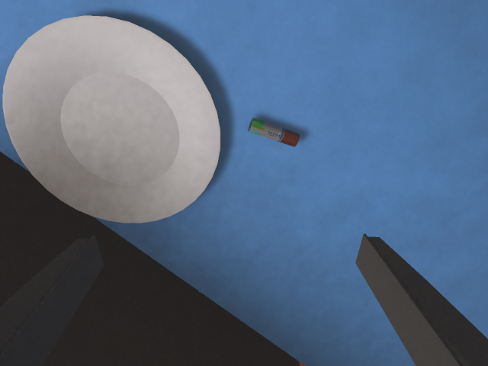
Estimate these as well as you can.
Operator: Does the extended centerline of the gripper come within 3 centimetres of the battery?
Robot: no
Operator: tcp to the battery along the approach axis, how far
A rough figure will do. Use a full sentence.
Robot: In the pointing direction, the distance still to close between the jaws and the battery is 26 centimetres.
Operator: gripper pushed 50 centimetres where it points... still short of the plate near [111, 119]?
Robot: no
